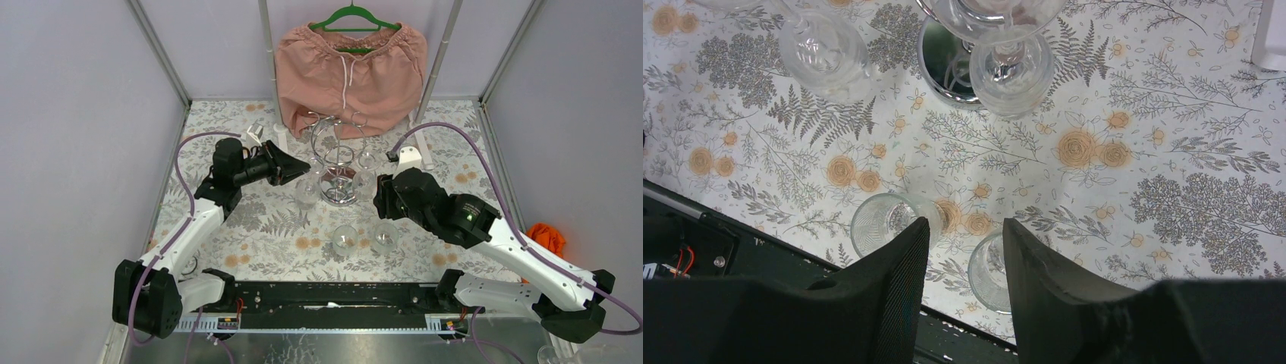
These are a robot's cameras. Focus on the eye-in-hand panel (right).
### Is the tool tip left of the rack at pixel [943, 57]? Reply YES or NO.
NO.

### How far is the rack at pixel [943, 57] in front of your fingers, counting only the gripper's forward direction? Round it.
0.29 m.

